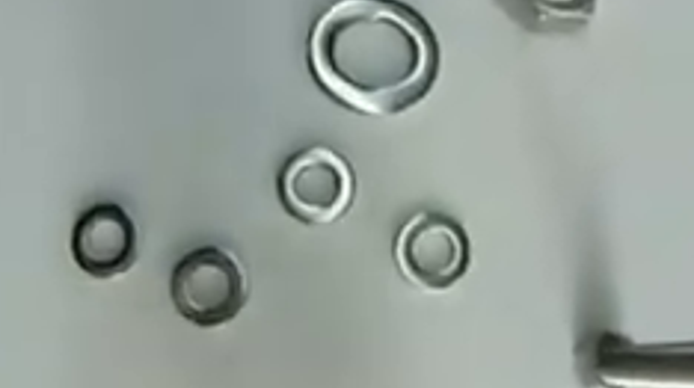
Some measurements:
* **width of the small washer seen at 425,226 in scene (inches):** 0.8
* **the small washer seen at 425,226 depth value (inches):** 6.1
